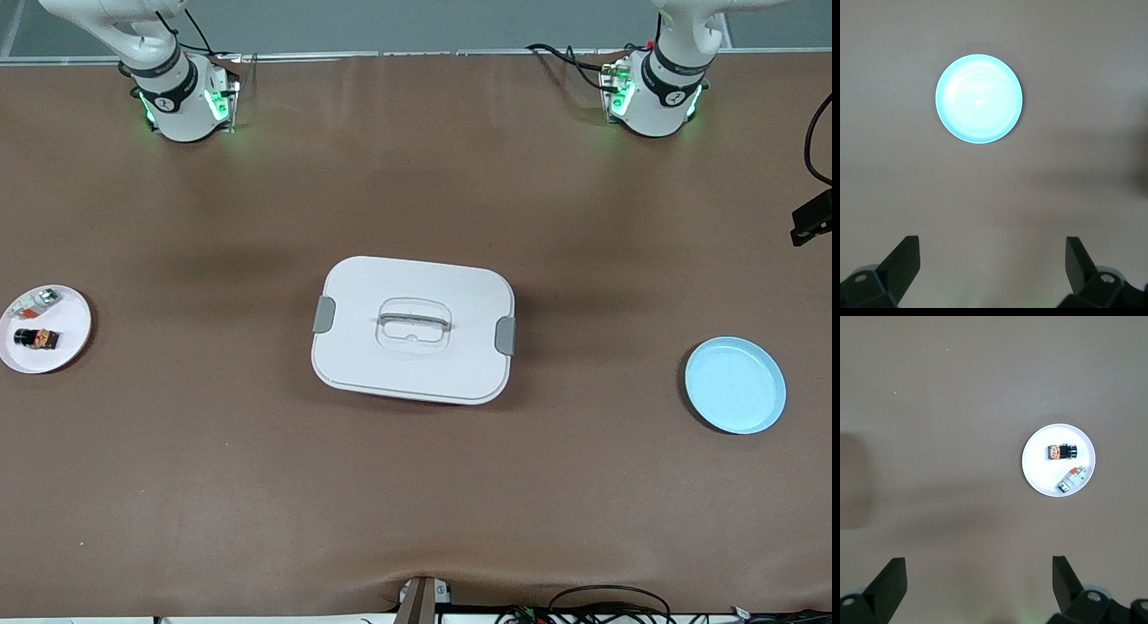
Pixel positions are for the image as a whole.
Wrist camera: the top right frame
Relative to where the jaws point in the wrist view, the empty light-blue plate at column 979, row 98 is 15.6 centimeters up.
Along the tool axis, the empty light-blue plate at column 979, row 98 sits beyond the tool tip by 39.4 centimeters.
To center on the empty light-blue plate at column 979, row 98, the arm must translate left.
